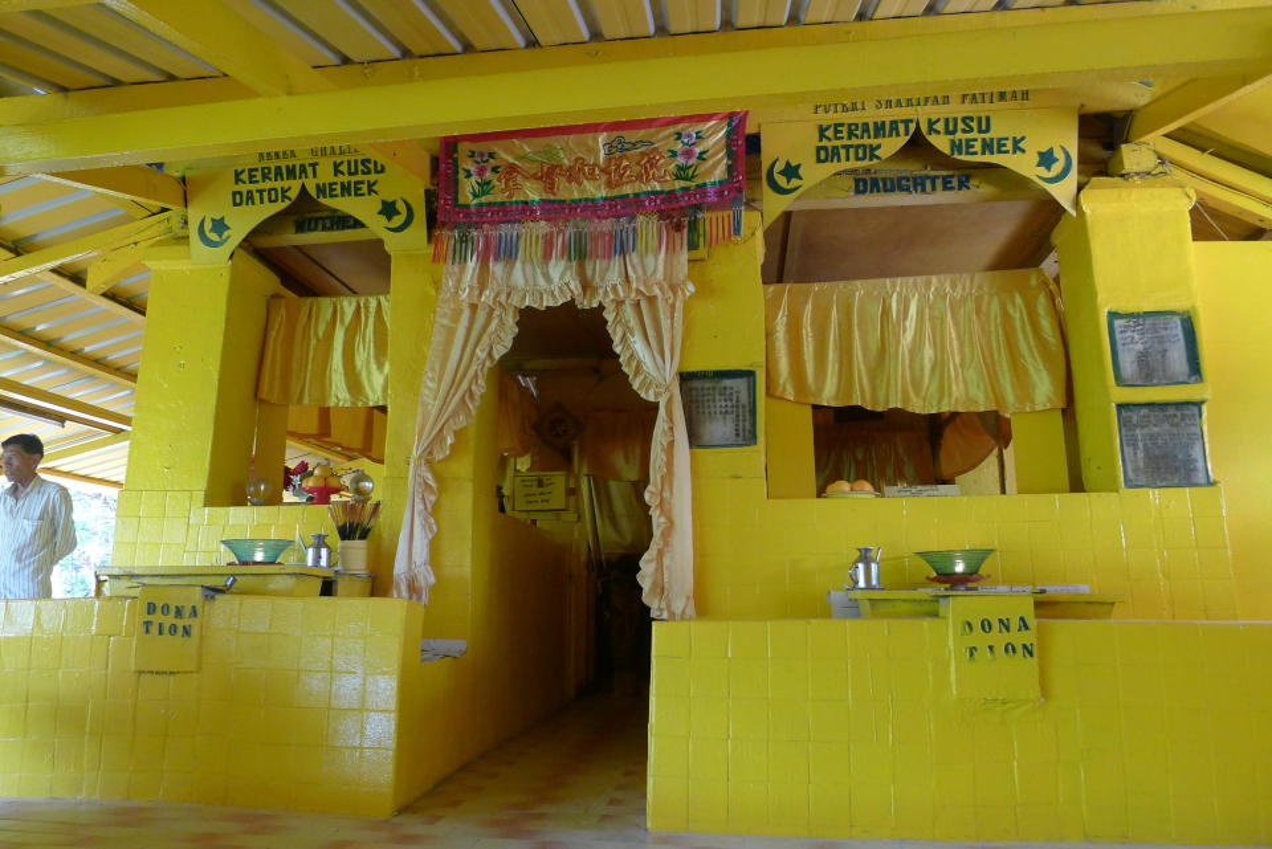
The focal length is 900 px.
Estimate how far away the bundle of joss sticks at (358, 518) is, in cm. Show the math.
Endpoints: (329, 509), (380, 509)
Actual size ≈ 31.7 cm
Size in the image = 380 - 329 = 51 px
Distance = focal length × actual size / size in the image = 900 × 31.7 / 51 = 559.4 cm
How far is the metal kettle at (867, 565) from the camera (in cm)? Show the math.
Endpoints: (865, 546), (865, 589)
Actual size ≈ 24.0 cm
Size in the image = 589 - 546 = 43 px
Distance = focal length × actual size / size in the image = 900 × 24.0 / 43 = 502.3 cm
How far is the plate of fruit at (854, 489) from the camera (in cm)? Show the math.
Endpoints: (822, 493), (879, 492)
Actual size ≈ 36.4 cm
Size in the image = √((879 - 822)² + (493 - 492)²) = 57 px
Distance = focal length × actual size / size in the image = 900 × 36.4 / 57 = 574.7 cm
